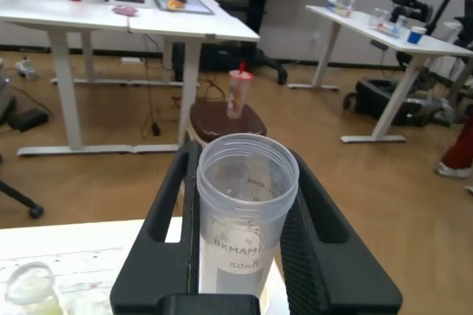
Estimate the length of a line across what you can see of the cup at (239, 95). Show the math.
Actual size ≈ 18.3 cm
Endpoints: (238, 117), (241, 72)
Size in the image = √((241 - 238)² + (117 - 72)²) = 45 px
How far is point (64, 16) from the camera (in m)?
1.21
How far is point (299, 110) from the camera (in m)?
2.44
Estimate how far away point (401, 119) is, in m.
2.46
